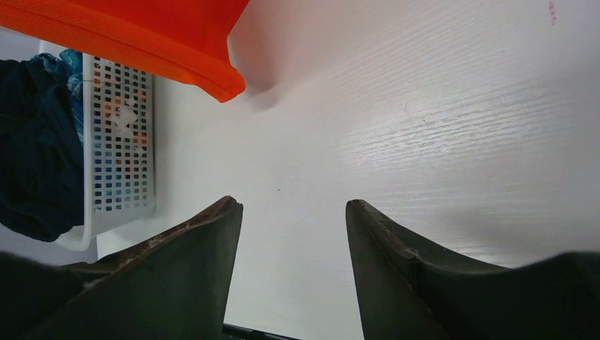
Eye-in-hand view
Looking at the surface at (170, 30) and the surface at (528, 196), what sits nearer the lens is the surface at (528, 196).
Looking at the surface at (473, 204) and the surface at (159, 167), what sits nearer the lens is the surface at (473, 204).
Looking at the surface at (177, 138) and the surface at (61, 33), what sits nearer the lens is the surface at (61, 33).
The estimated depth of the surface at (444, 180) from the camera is 20cm.
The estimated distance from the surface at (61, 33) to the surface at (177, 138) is 24cm.
